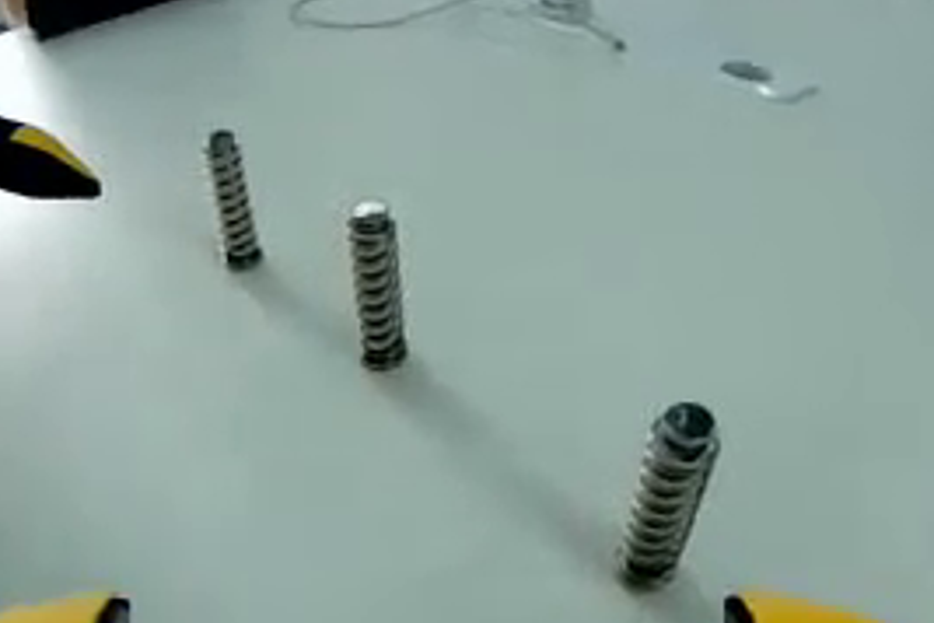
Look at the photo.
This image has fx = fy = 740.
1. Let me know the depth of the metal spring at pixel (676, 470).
~145 mm.
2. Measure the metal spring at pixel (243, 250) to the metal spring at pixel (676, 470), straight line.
~207 mm.
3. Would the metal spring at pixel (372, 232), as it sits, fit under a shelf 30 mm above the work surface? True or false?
False.
